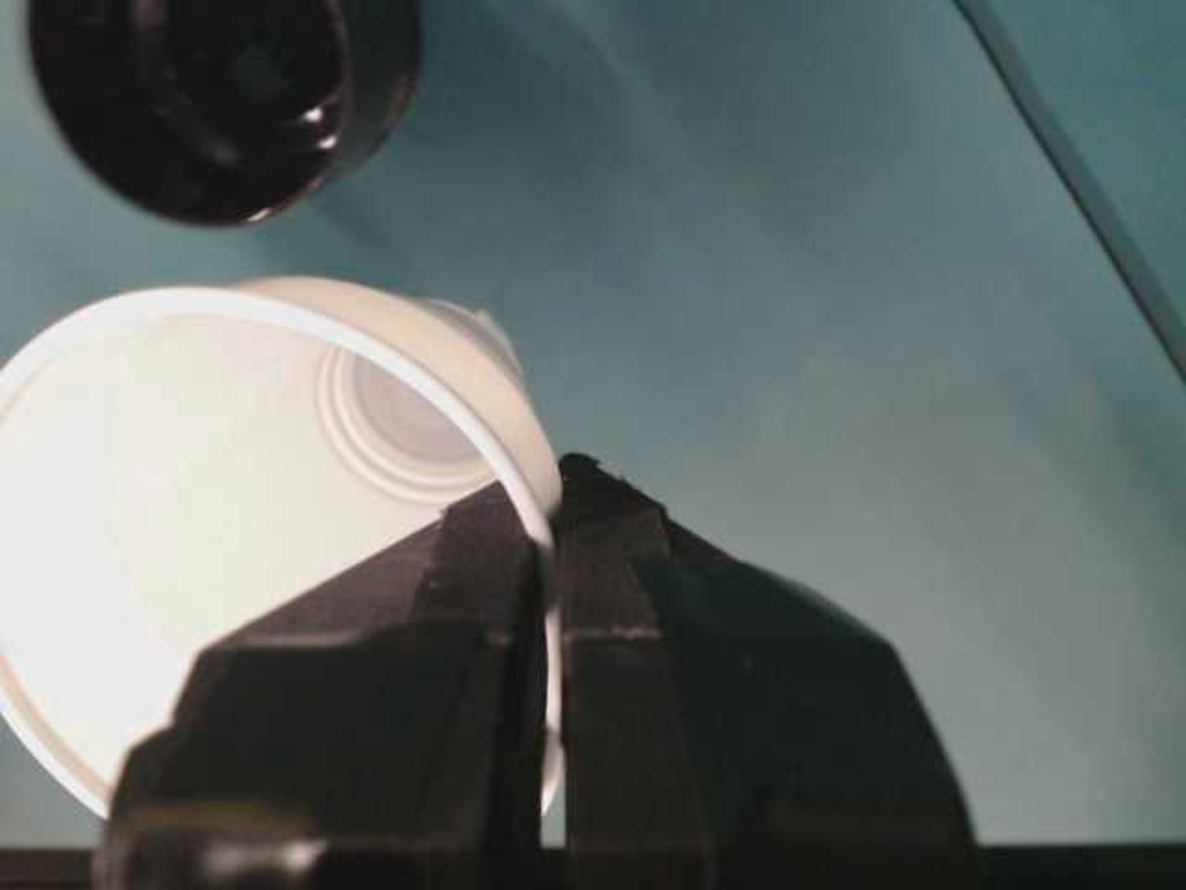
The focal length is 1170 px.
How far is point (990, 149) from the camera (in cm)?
29.3
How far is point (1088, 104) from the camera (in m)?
0.287
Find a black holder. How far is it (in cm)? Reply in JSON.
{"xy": [214, 95], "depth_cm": 29.8}
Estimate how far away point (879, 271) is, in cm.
31.0
